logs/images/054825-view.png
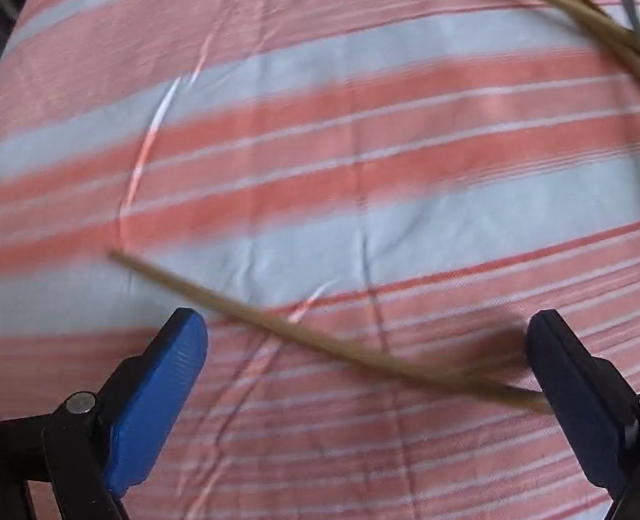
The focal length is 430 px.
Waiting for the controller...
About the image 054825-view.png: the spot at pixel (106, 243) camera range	147 millimeters.
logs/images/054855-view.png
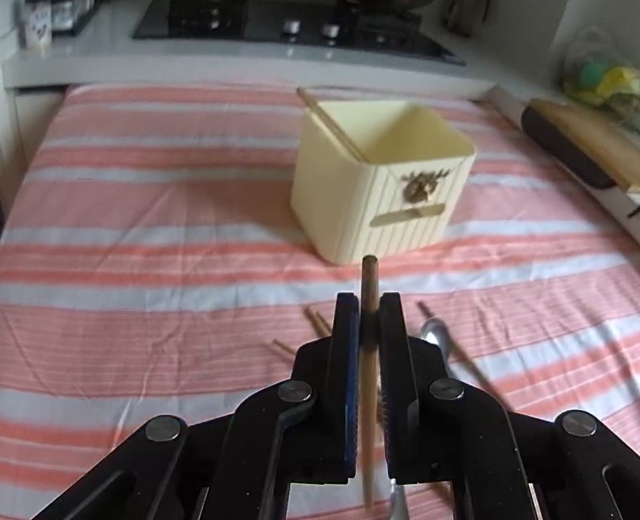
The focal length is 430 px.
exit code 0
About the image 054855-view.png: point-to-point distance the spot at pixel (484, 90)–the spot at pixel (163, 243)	770 millimeters.
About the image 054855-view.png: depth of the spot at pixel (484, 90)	849 millimeters.
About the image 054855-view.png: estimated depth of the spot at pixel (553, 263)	495 millimeters.
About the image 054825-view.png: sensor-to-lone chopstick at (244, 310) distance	131 millimeters.
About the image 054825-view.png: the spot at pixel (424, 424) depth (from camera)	110 millimeters.
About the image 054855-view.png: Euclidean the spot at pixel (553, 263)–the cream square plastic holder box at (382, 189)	278 millimeters.
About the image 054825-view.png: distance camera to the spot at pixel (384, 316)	122 millimeters.
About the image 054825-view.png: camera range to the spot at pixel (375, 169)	137 millimeters.
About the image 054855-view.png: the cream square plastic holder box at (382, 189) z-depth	381 millimeters.
